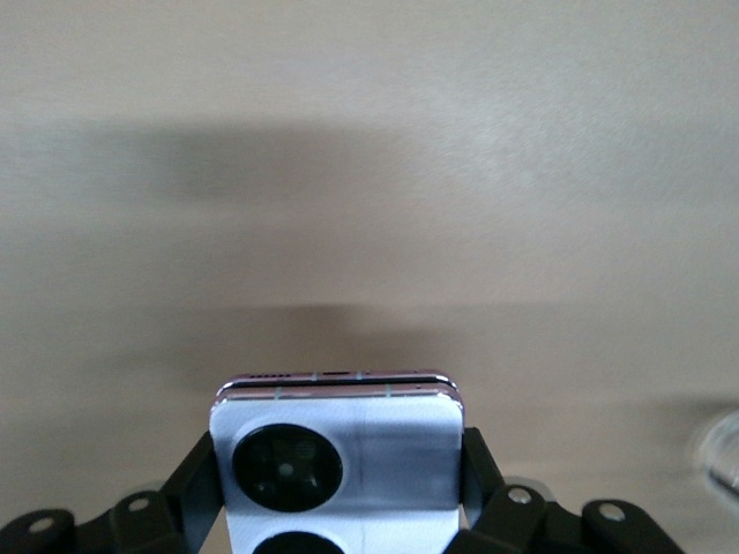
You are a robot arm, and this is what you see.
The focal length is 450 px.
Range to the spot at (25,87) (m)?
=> 0.184 m
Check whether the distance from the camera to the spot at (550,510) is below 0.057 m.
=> no
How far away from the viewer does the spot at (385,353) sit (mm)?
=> 219 mm
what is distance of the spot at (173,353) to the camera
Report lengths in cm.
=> 21.7 cm
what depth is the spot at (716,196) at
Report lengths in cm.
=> 20.0 cm
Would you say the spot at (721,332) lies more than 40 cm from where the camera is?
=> no
